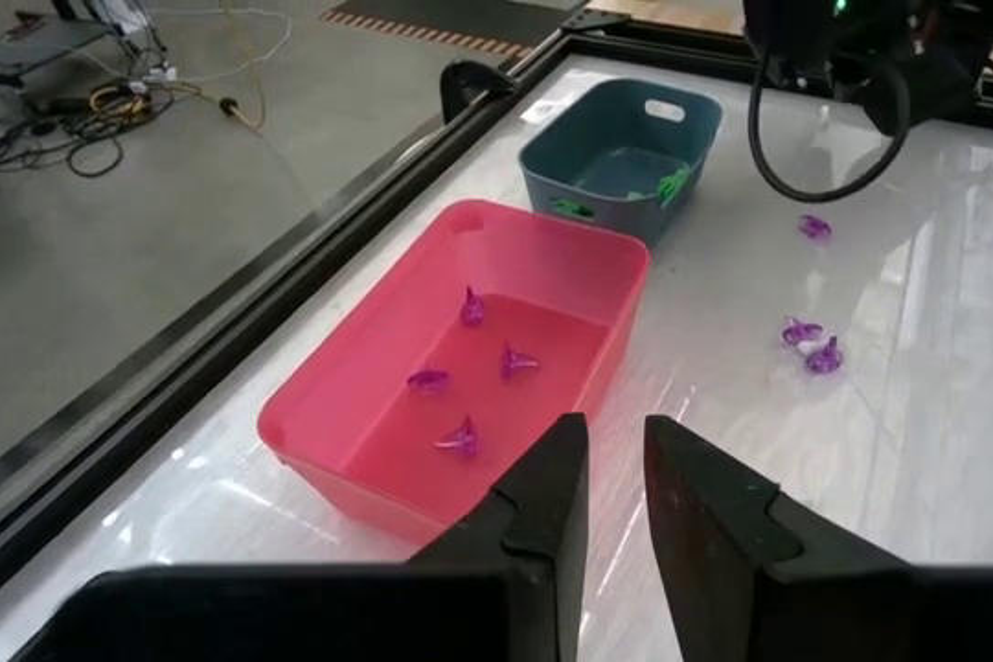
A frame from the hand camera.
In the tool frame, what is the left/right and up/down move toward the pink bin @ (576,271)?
The alignment correction needed for the pink bin @ (576,271) in the gripper's frame is 3 mm to the left and 29 mm down.
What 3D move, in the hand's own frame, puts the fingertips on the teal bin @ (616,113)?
It's 32 mm to the right, 61 mm up and 414 mm forward.
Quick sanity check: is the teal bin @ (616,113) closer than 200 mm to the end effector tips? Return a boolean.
false
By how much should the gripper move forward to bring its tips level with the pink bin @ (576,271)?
The pink bin @ (576,271) is 250 mm ahead.
